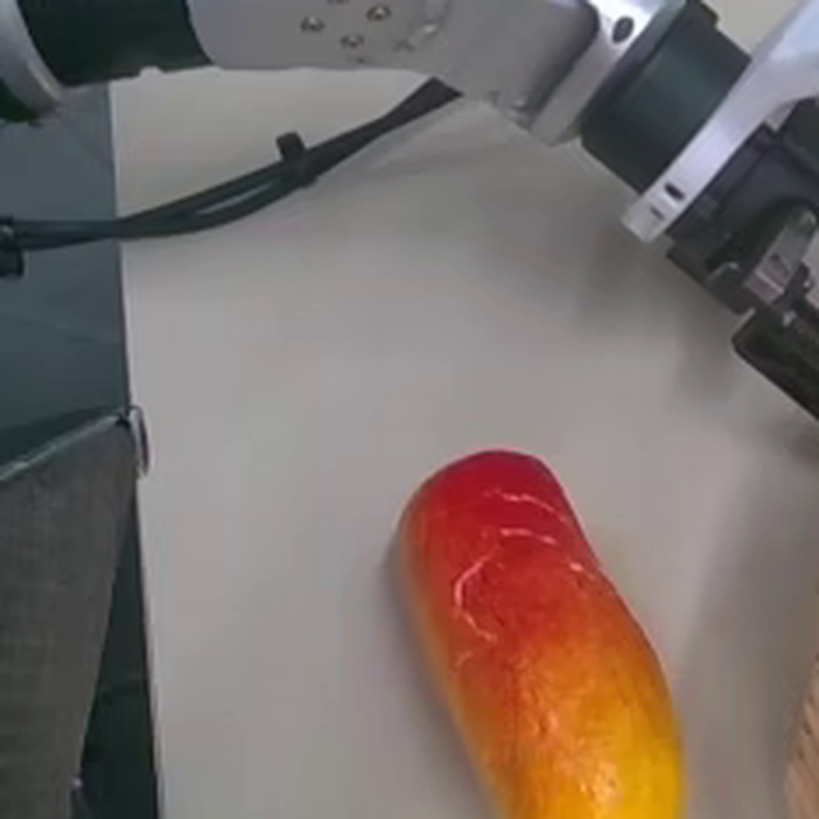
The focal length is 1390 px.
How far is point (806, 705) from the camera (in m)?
0.28
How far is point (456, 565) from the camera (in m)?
0.30
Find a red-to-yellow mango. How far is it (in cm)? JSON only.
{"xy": [540, 659], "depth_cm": 28.2}
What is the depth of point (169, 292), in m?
0.41
